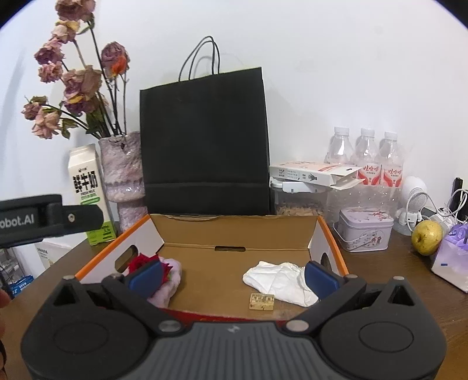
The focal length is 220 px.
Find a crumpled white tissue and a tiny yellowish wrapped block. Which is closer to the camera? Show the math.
Crumpled white tissue: pixel (281, 281), depth ≈ 29.4 cm
Tiny yellowish wrapped block: pixel (262, 301), depth ≈ 26.0 cm
Depths: 26.0 < 29.4
Closer: tiny yellowish wrapped block
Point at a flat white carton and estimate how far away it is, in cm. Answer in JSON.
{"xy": [310, 174], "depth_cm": 33.6}
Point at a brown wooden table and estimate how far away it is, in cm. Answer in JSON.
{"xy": [389, 272], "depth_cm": 28.8}
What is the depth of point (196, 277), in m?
0.333
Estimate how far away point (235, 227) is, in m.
0.387
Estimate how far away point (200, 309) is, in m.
0.269
